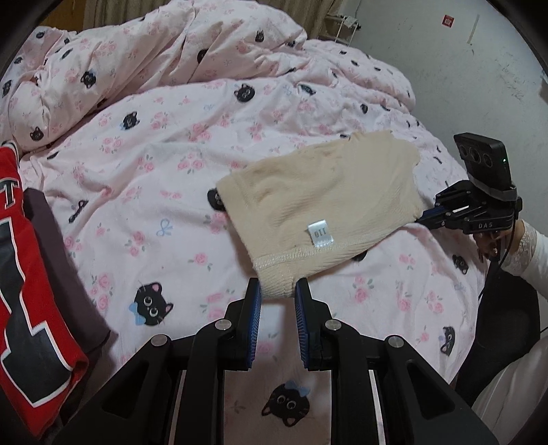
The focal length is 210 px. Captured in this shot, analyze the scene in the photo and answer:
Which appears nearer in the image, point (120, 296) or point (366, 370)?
point (366, 370)

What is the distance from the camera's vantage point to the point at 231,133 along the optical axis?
0.250m

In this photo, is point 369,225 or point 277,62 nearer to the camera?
point 369,225

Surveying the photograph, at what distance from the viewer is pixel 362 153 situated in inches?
11.05

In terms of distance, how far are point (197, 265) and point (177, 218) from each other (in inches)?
1.78

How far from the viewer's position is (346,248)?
0.527ft

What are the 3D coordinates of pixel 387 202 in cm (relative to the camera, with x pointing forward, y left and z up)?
(22.1, -13.4, 3.3)

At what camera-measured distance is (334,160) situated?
9.68 inches

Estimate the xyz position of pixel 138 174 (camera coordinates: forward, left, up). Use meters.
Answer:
(0.184, 0.146, 0.060)

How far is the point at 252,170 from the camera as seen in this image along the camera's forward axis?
0.175 metres

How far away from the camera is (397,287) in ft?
0.525

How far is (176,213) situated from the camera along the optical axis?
160 millimetres

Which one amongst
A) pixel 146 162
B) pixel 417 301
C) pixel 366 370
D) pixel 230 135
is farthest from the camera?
pixel 230 135

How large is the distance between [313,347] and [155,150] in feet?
0.768

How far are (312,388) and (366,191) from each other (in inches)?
7.97

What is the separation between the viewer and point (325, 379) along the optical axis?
0.110m

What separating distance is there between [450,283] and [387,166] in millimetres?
195
